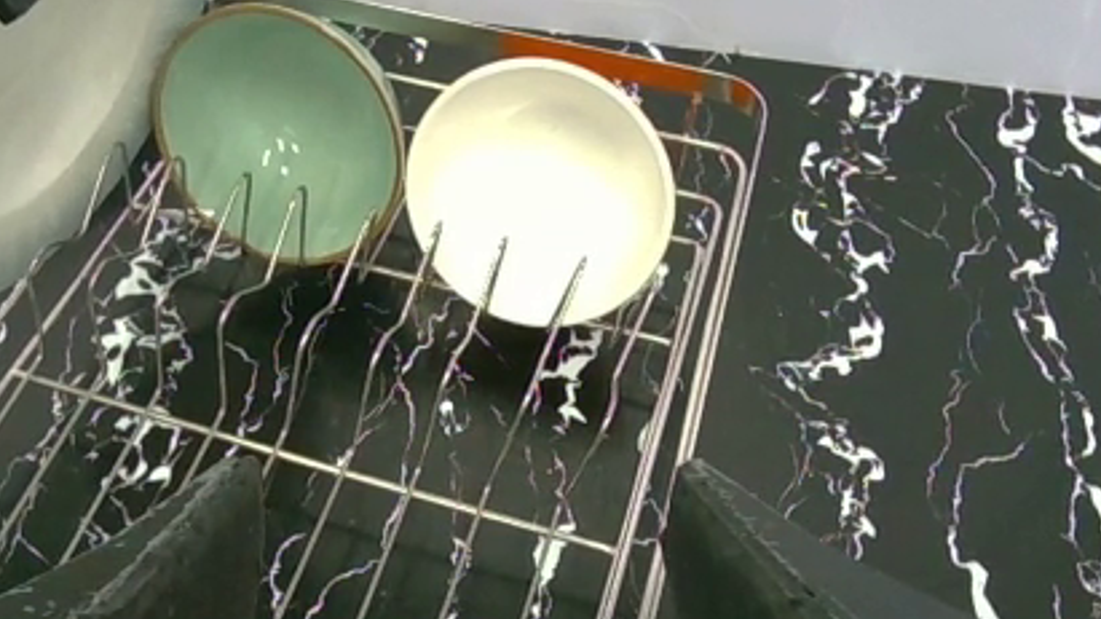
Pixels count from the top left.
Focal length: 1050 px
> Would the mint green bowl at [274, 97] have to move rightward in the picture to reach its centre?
yes
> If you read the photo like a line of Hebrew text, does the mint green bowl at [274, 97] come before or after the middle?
after
